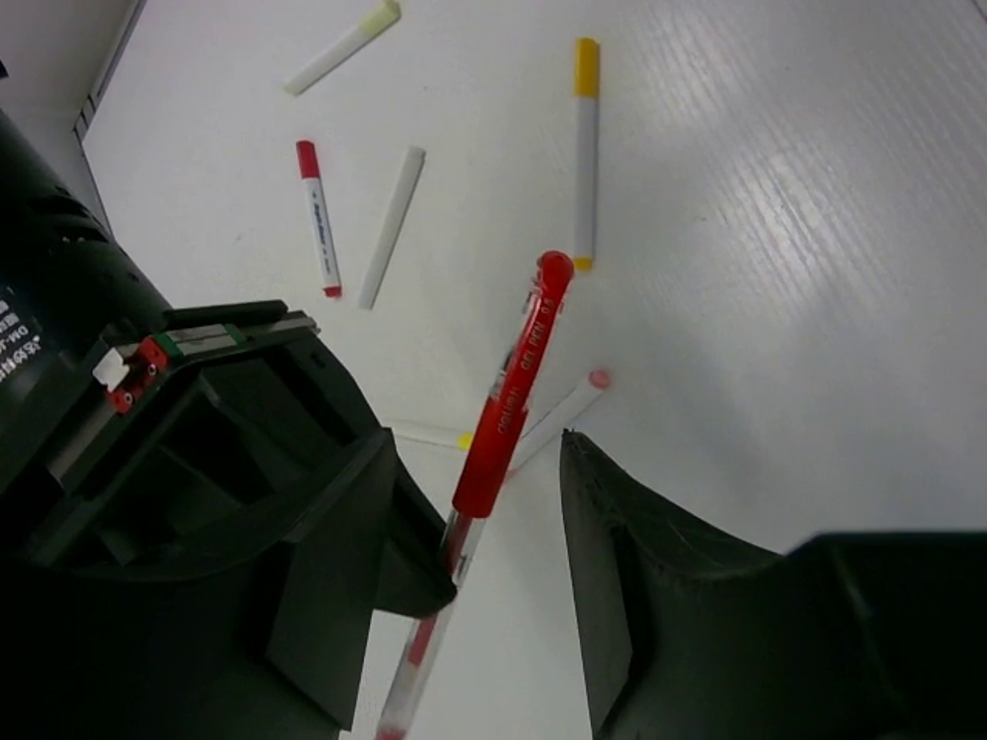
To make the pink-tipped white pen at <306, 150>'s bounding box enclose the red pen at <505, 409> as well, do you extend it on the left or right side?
right
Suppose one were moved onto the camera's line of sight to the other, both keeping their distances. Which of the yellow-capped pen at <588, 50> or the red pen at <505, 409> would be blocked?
the yellow-capped pen
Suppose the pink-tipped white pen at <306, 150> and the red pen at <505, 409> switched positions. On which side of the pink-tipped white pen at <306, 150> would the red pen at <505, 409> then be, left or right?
left
